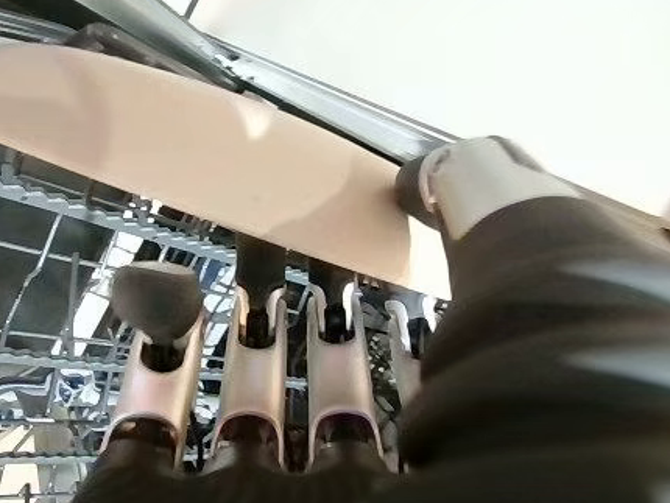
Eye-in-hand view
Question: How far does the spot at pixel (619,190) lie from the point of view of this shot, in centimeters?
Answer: 25.6 centimeters

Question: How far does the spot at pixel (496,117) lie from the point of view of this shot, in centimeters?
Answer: 31.1 centimeters

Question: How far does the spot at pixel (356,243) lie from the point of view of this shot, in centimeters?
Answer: 11.6 centimeters

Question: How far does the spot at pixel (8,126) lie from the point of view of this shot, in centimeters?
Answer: 9.2 centimeters

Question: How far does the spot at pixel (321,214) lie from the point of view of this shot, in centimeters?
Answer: 11.3 centimeters

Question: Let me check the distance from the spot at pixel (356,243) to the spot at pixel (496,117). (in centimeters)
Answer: 23.4 centimeters

